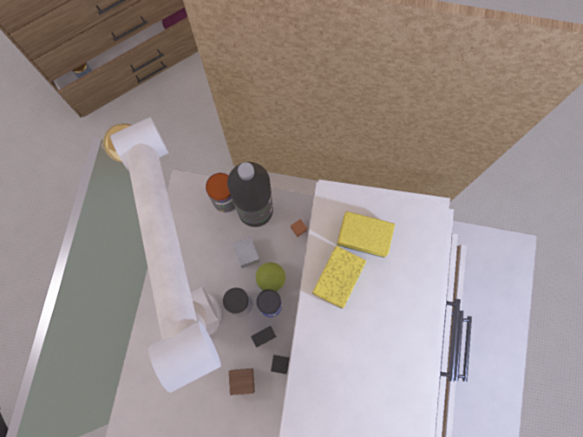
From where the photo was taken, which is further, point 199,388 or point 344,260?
point 199,388

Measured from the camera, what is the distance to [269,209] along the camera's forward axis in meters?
1.245

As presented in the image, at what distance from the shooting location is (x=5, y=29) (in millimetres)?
1727

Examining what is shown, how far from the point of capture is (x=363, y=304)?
3.056ft

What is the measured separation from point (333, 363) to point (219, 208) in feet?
1.752

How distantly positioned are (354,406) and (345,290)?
7.45 inches

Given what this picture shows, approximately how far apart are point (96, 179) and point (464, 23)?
34.94 inches

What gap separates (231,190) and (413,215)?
367 millimetres

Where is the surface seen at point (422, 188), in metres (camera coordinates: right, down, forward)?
(0.521, -0.119, 2.186)

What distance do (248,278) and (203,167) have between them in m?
1.147

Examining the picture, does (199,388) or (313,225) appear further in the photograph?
(199,388)

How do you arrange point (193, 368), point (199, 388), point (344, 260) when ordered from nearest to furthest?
point (193, 368)
point (344, 260)
point (199, 388)

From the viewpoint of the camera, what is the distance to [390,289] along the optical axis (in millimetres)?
938

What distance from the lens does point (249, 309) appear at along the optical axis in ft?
4.057

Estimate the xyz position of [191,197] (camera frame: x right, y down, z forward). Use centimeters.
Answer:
(-24.9, -5.3, 134.8)

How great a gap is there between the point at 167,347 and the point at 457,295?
2.231ft

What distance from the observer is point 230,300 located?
3.839 ft

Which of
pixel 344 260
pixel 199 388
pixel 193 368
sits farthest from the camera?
pixel 199 388

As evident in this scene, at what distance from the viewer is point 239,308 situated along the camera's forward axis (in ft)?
3.827

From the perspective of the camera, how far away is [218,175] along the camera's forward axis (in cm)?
123.4

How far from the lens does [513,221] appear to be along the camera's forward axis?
2.306 m

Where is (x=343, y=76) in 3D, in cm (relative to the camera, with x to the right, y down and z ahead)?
(13.6, -37.3, 143.5)
